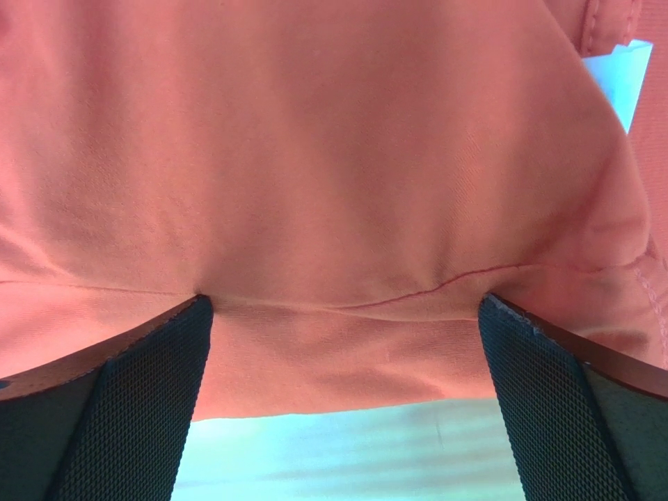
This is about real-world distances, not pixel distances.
measured distance the spot at x=440, y=225 to the spot at x=246, y=195 = 2.3 inches
distance from the spot at x=141, y=182 to the spot at x=232, y=348 = 2.6 inches
viewer distance to the spot at x=415, y=293 = 5.6 inches
distance from camera to the spot at x=440, y=225 = 5.2 inches
the spot at x=141, y=182 camera distance = 5.3 inches
